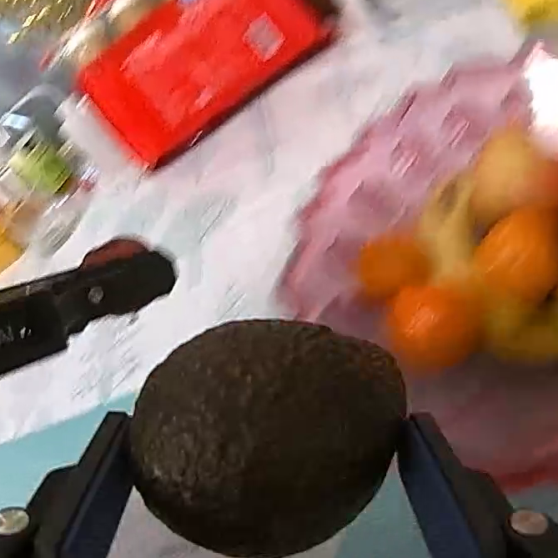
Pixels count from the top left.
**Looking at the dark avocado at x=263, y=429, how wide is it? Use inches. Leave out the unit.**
2.1

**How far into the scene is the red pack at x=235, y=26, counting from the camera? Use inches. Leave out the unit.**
21.6

